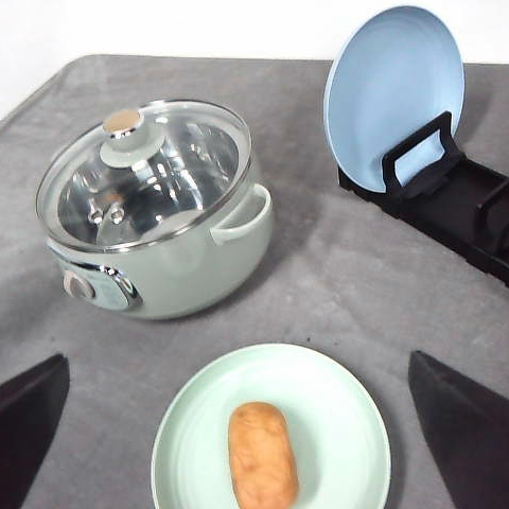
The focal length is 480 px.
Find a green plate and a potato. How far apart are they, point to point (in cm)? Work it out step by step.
Green plate: pixel (198, 445), depth: about 43.6 cm
Potato: pixel (263, 454), depth: about 37.3 cm
Gap across the image: about 5.9 cm
Depth gap = 43.6 - 37.3 = 6.3 cm
Total distance = sqrt(gap across the image^2 + depth gap^2) = sqrt(5.9^2 + 6.3^2) = 8.6 cm
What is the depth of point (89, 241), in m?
0.522
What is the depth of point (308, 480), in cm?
40.1
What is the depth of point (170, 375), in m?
0.498
